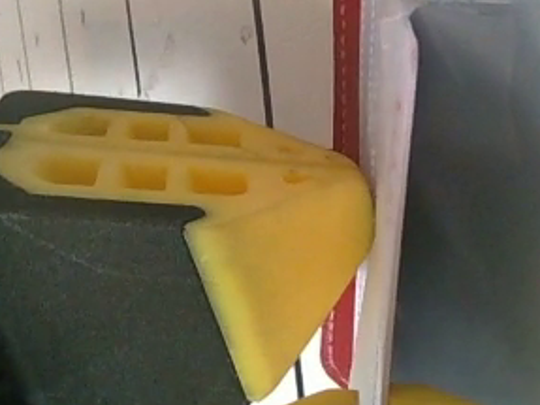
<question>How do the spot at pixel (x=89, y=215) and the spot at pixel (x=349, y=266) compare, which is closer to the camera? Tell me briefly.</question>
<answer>The spot at pixel (x=89, y=215) is nearer.</answer>
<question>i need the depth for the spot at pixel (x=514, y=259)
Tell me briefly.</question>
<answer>11.1 cm or so.</answer>
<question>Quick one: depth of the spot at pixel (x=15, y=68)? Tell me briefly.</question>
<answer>47.5 cm from the camera.</answer>
